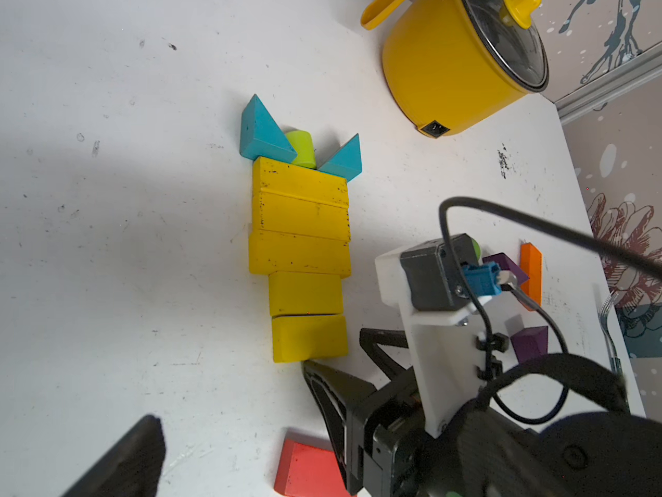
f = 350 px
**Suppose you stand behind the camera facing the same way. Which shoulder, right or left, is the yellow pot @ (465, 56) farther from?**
left

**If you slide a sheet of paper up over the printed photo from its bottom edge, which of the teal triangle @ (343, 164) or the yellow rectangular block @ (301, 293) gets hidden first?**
the yellow rectangular block

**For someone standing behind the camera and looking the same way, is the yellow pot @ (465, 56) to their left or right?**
right

